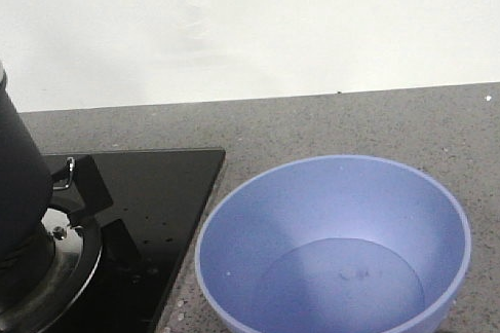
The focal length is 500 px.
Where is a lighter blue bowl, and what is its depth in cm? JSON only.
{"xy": [332, 260], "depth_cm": 34.1}
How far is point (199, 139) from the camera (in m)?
0.52
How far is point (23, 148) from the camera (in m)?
0.31
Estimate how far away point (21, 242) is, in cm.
31.6
